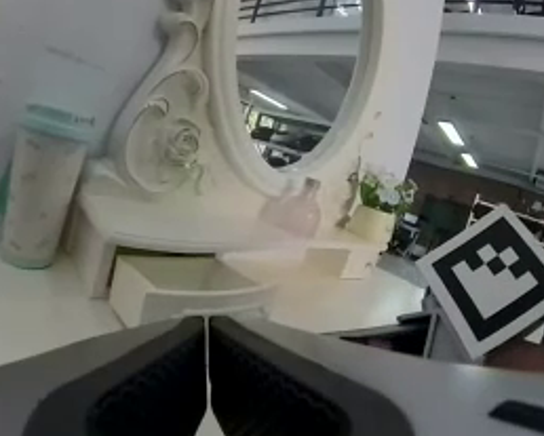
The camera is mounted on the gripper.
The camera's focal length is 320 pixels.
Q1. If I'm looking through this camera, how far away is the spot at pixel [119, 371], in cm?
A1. approximately 6.7 centimetres

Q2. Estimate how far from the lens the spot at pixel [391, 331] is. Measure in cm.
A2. approximately 19.1 centimetres

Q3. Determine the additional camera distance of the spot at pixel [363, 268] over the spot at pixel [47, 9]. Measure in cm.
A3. approximately 53.4 centimetres

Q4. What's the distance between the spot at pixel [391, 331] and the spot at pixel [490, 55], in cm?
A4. approximately 328.7 centimetres

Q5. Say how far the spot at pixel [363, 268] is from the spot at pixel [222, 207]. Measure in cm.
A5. approximately 42.3 centimetres

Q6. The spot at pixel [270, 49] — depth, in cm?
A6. approximately 53.0 centimetres

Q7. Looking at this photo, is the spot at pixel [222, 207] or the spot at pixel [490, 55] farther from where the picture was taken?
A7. the spot at pixel [490, 55]

